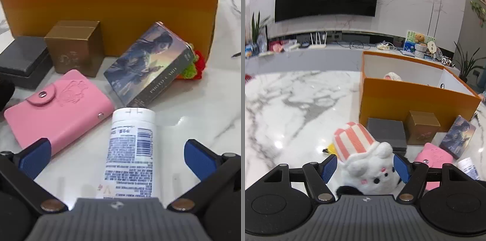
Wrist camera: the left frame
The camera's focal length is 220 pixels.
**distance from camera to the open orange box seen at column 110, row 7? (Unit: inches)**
9.7 in

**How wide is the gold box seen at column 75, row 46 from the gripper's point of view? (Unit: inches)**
2.8 in

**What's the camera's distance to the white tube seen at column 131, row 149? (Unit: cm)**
17.8 cm

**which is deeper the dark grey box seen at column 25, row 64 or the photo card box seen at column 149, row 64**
the dark grey box

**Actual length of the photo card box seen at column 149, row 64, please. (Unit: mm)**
87 mm

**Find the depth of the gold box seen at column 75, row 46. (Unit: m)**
0.247 m

